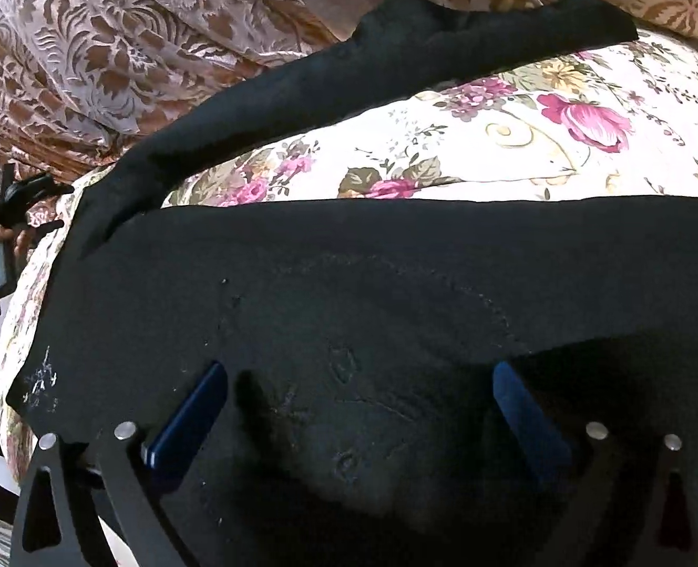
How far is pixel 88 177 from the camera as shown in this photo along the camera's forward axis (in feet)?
1.572

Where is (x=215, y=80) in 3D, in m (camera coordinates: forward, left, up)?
(0.373, 0.197, 0.293)

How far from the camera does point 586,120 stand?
13.8 cm

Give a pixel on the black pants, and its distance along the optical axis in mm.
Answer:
(411, 300), 121 mm

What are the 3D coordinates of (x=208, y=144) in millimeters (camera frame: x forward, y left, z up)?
(233, 118, 115)

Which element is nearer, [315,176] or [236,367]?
[236,367]

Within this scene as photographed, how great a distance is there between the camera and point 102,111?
35.1 cm

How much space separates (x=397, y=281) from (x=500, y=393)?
2.29 inches

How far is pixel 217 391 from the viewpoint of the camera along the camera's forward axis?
0.332 ft

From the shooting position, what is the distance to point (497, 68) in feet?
0.605

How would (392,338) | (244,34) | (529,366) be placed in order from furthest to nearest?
1. (244,34)
2. (392,338)
3. (529,366)

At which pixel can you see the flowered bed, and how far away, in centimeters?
(543, 142), 14.2 centimeters

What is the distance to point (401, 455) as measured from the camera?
95 mm

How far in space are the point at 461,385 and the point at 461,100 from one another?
18.1 cm

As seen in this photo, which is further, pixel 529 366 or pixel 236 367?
pixel 236 367

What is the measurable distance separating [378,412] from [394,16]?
30.5 cm

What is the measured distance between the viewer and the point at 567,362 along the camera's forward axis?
89 millimetres

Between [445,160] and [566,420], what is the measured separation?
13.8 cm

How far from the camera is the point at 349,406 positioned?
0.359 feet
